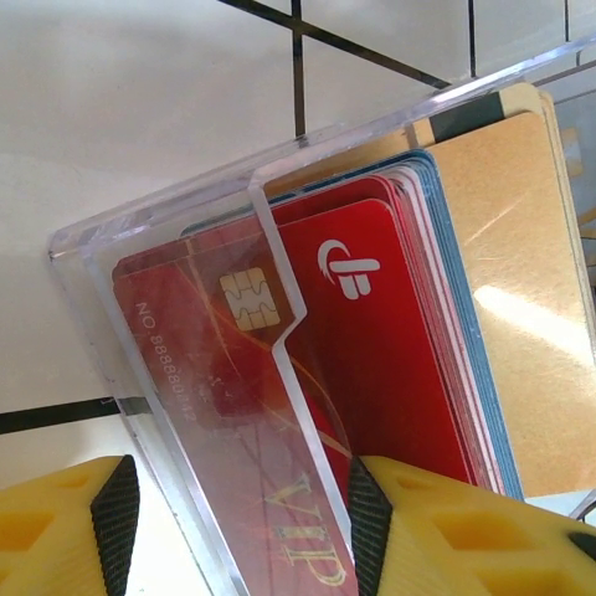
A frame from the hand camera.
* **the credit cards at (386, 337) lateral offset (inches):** right by 0.9
